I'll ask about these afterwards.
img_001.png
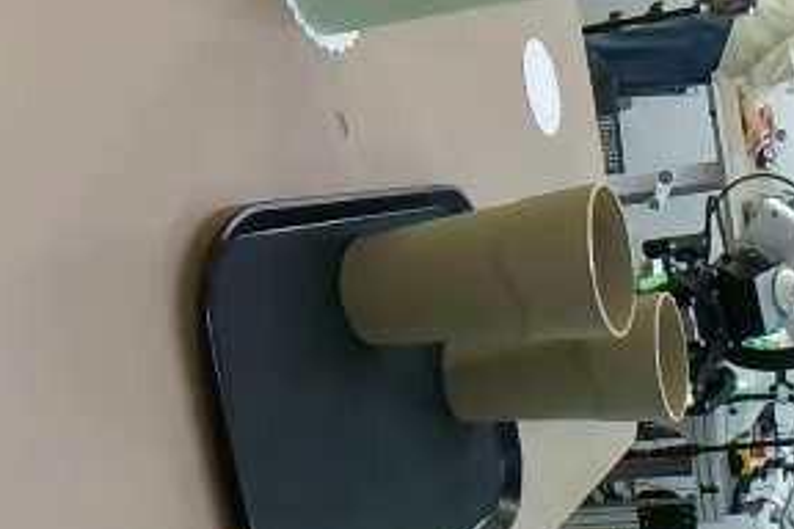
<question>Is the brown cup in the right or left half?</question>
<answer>Right.</answer>
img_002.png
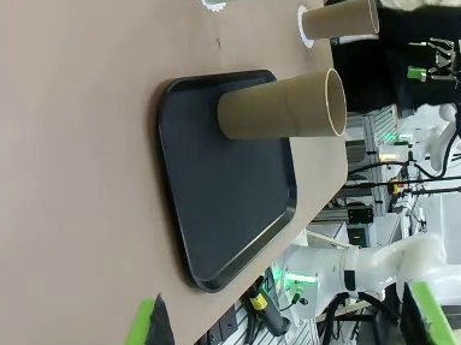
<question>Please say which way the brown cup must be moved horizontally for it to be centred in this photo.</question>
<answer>Left.</answer>
